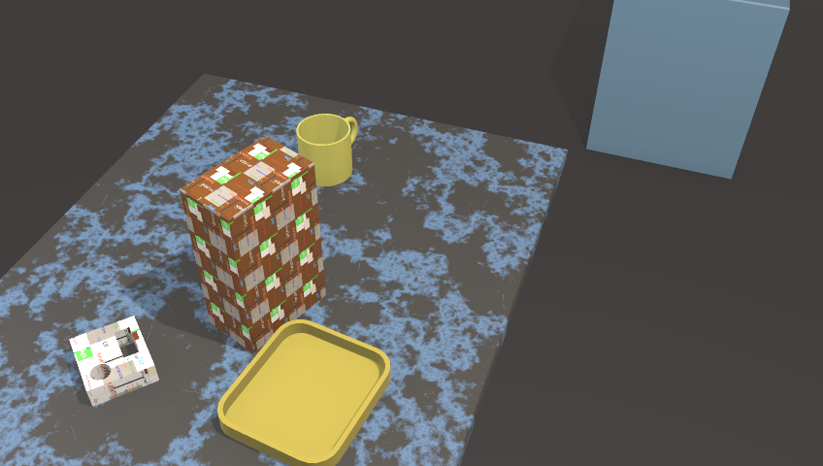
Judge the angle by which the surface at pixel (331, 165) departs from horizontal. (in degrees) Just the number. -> 90
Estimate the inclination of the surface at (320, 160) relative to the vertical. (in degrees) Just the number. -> 0
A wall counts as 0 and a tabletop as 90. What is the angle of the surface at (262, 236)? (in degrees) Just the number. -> 0
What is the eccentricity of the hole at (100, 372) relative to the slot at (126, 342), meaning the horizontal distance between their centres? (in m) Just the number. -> 0.05
